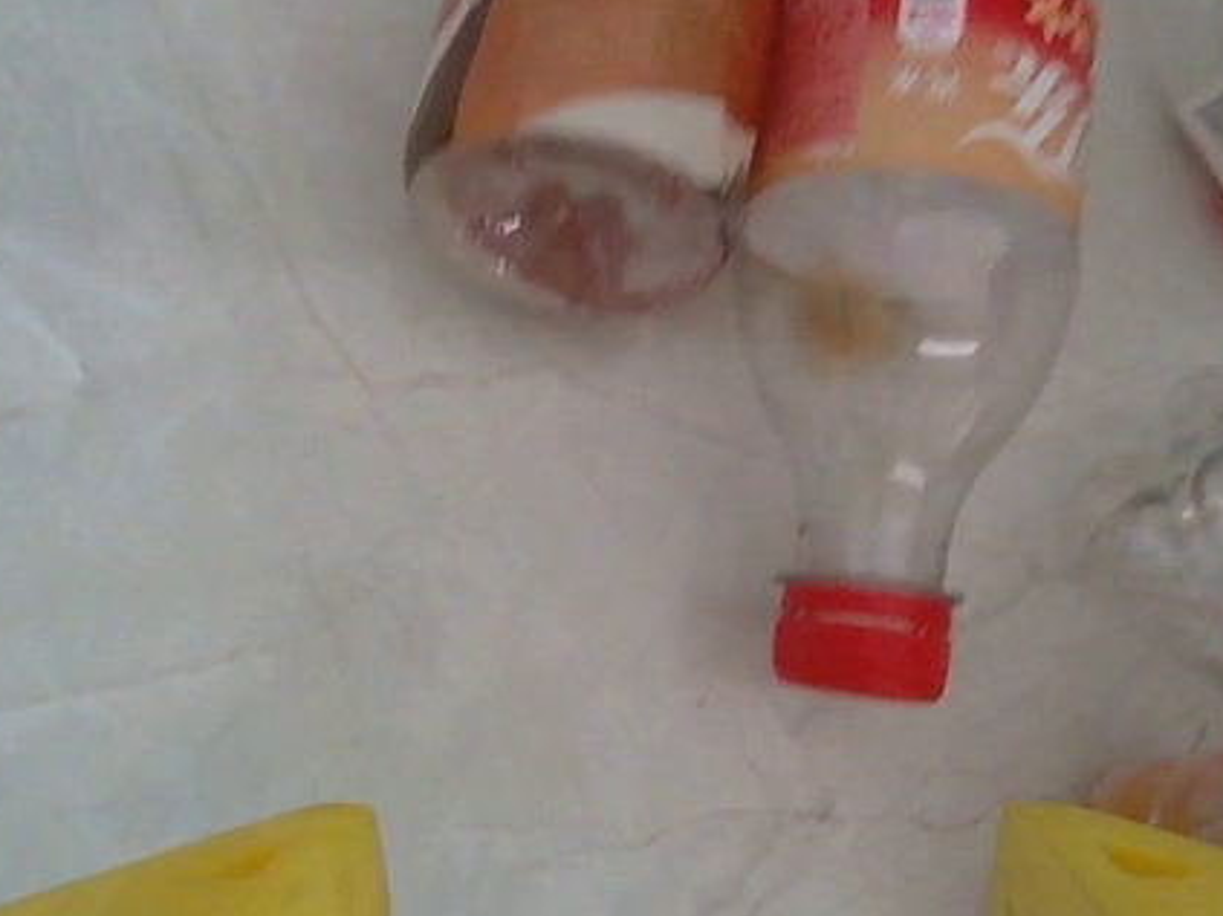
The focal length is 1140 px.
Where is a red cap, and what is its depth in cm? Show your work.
Position in the image: (854, 640)
Opposite edges: (776, 632), (948, 651)
Size in the image = √((948 − 776)² + (651 − 632)²) = 173 px
True size ≈ 2.8 cm
Distance from the camera = focal length × true size / size in the image = 1140 × 2.8 / 173 = 18.5 cm
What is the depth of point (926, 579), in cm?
18.9
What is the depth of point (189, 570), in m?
0.196
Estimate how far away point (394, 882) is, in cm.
19.6
